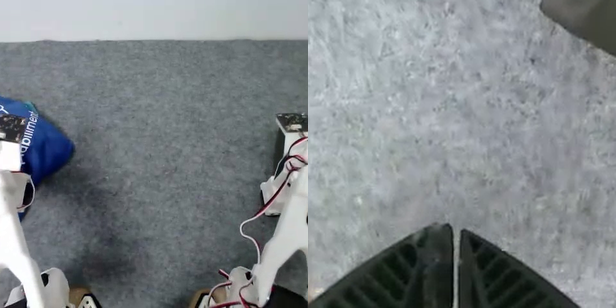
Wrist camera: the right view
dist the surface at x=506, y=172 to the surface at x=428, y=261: 105 millimetres.
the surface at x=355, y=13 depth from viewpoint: 201 millimetres.
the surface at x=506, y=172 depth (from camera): 223 millimetres.
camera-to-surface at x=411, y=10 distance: 199 millimetres.
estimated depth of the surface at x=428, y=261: 122 millimetres.
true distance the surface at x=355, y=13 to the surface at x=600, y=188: 111 millimetres.
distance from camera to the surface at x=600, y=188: 224 millimetres.
